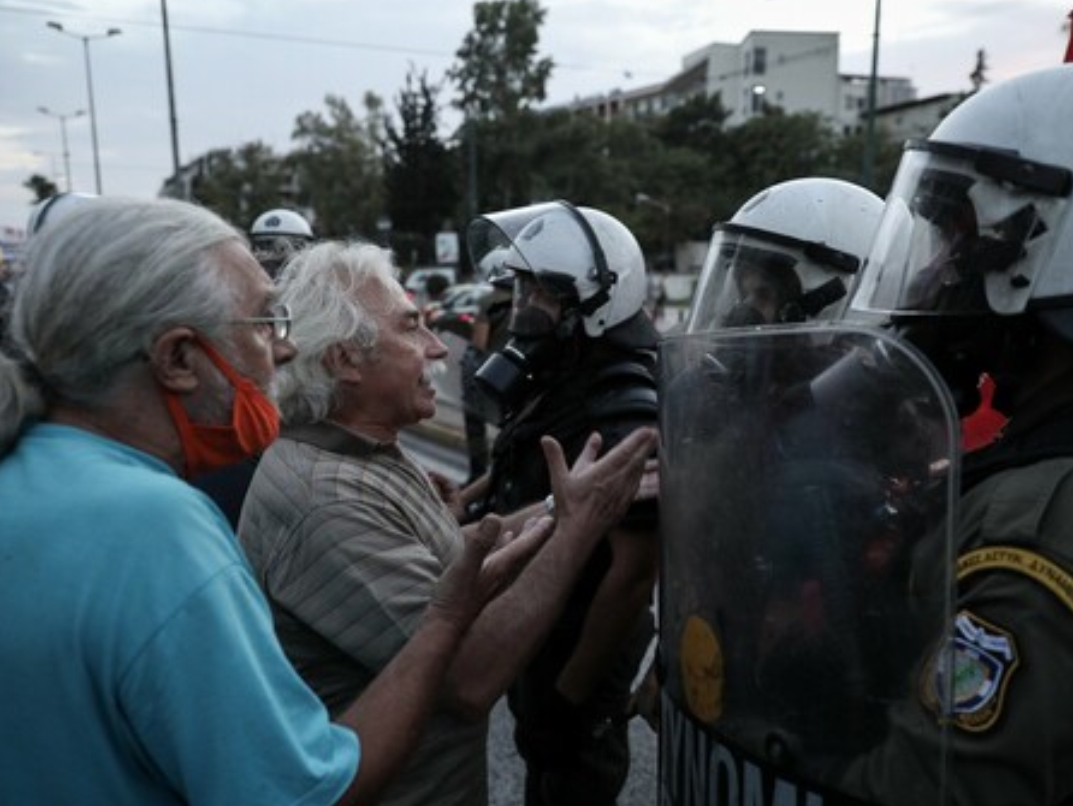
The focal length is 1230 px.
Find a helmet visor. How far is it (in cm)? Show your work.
Position in the image: (961, 234)
Endpoints: (850, 309), (1059, 169)
Apparent span = sqrt((1059 - 850)^2 + (309 - 169)^2) = 252 px
True span: about 22.1 cm
Depth = focal length * true span / apparent span = 1230 * 22.1 / 252 = 107.9 cm
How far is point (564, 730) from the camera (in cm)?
132.8
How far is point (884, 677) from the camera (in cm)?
98.0
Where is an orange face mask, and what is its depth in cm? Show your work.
Position in the image: (229, 436)
Endpoints: (181, 472), (261, 390)
Apparent span = sqrt((261 - 181)^2 + (472 - 390)^2) = 115 px
True span: about 9.8 cm
Depth = focal length * true span / apparent span = 1230 * 9.8 / 115 = 104.8 cm
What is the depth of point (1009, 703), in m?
0.984
